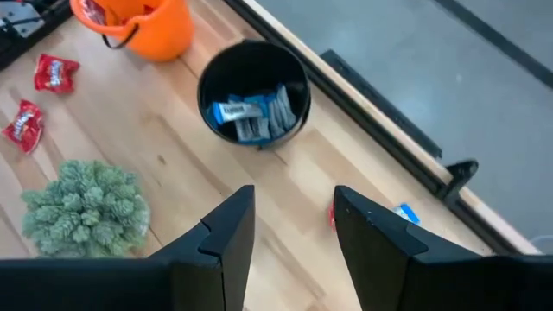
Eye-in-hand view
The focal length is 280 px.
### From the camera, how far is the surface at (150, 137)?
48.4 cm

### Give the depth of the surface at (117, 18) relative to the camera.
48.0 cm

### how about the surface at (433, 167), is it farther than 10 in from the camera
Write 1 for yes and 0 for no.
1

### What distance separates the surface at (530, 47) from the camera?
132.5 cm

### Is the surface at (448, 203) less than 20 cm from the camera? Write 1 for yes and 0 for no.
0

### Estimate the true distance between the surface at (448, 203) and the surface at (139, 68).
56.0 cm

